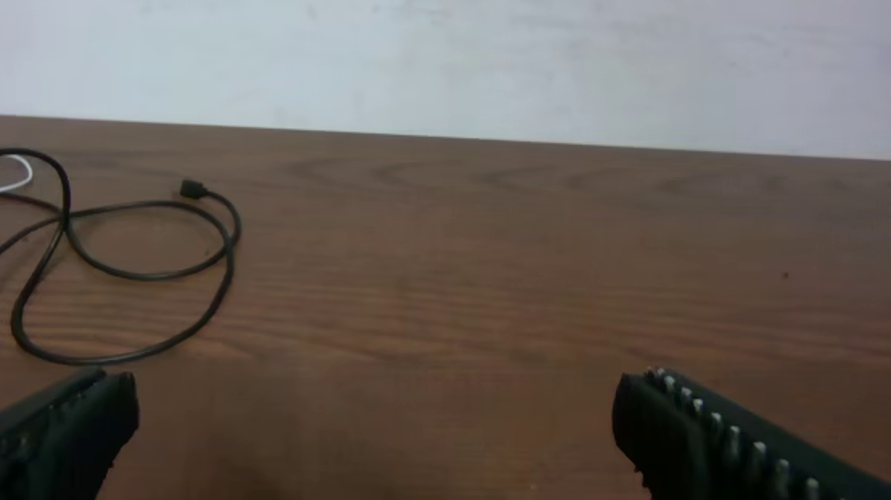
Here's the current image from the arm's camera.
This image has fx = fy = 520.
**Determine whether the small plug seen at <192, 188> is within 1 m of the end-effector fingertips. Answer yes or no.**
Yes

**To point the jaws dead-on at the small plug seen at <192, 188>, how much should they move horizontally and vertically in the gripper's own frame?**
Left by 0.168 m, then down by 0.113 m

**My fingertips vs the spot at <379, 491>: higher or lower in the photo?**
Higher

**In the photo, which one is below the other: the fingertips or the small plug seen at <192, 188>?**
The fingertips

